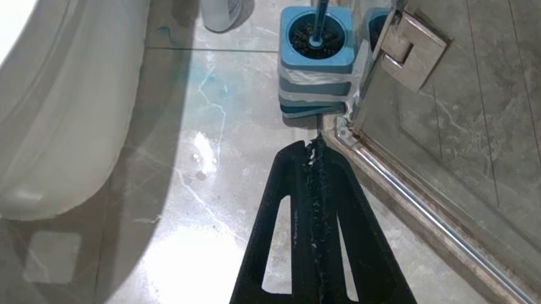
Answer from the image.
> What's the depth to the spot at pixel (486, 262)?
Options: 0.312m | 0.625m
0.625m
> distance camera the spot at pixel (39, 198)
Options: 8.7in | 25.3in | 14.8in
25.3in
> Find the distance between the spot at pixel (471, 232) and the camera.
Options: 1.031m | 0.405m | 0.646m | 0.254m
0.646m
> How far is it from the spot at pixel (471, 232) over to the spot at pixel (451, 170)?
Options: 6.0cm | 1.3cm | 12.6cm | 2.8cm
12.6cm
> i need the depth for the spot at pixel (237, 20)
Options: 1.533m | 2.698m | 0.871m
0.871m
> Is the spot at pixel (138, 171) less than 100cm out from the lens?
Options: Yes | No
Yes
